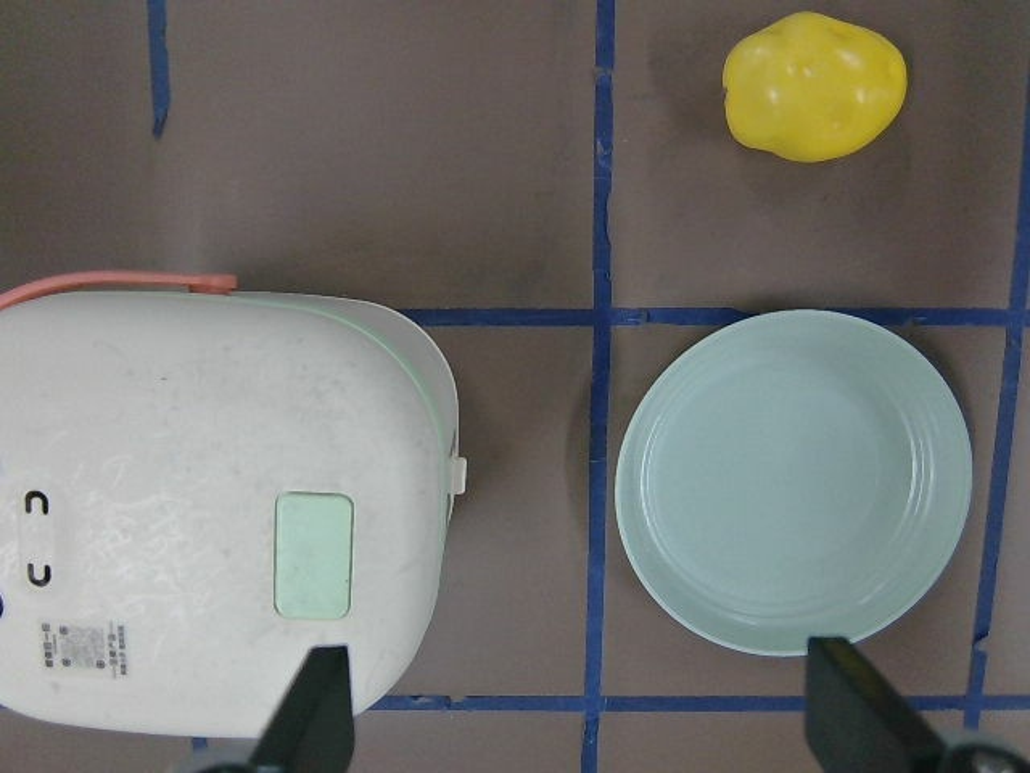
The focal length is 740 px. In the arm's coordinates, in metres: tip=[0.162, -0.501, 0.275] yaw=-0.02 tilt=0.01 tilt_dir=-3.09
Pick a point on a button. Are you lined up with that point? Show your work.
Button: at (313, 522)
Where the gripper would land: (546, 440)
Error right in the image ≈ -0.084 m
Error up in the image ≈ 0.005 m, ignoring height (the point only appears below the landing spot because of the viewpoint)
Image right, in the arm's axes = (cos(yaw), sin(yaw)) = (cos(-0.02), sin(-0.02)) = (1.000, -0.020)
Image up, in the arm's axes = (-sin(yaw), cos(yaw)) = (0.020, 1.000)
Move = error right · image right + error up · image up = -0.084 · (1.000, -0.020) + 0.005 · (0.020, 1.000) = (-0.084, 0.007) m
New position = tip + move = (0.162, -0.501) + (-0.084, 0.007) = (0.078, -0.494) m
Length of the move = √((-0.084)² + 0.007²) = 0.084 m
Lined up (within 0.02 m)? 0.084 ≥ 0.02, so no
